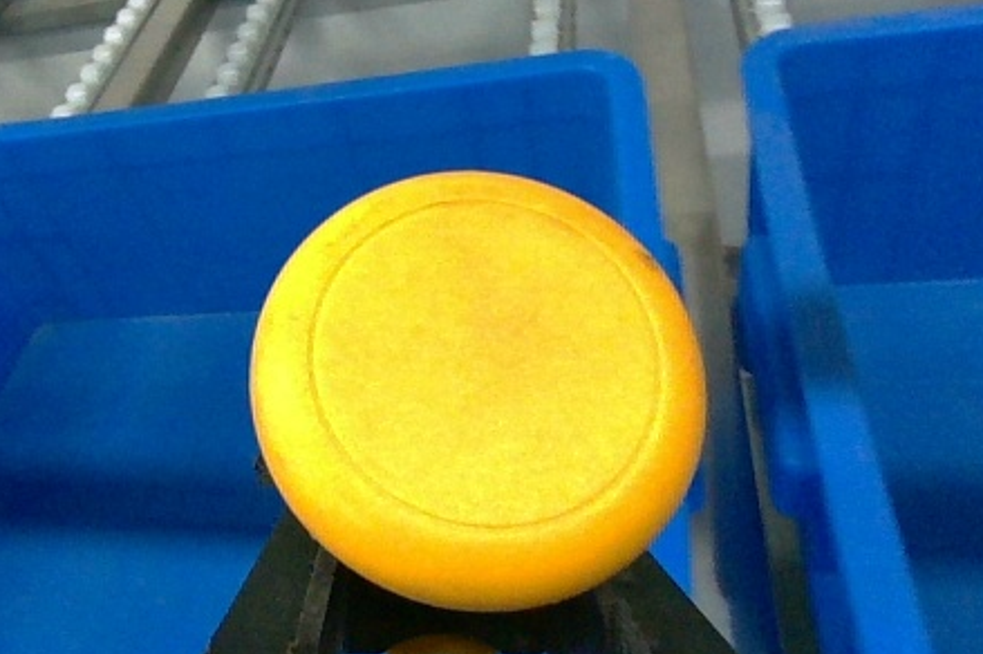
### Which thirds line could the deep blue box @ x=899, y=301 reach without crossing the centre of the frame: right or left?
Right

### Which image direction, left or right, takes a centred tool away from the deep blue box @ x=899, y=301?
Left

